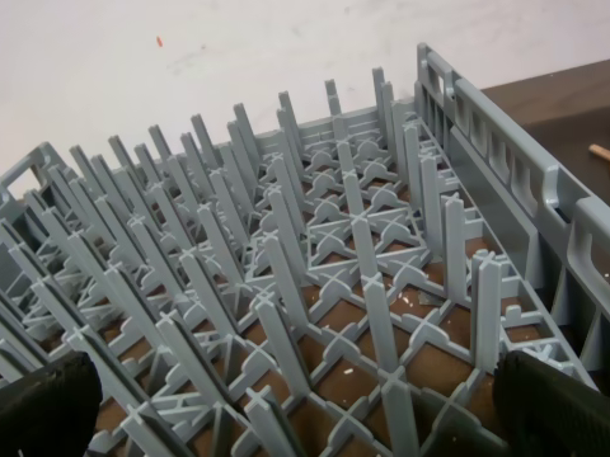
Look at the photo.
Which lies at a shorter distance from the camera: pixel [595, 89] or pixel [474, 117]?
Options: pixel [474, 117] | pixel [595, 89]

pixel [474, 117]

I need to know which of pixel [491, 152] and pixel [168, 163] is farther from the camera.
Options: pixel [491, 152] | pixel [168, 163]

pixel [168, 163]

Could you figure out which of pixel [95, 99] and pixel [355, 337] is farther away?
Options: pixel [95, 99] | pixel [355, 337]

pixel [95, 99]

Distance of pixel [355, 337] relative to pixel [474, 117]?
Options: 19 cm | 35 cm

19 cm

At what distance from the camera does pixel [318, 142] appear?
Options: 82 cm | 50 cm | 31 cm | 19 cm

50 cm

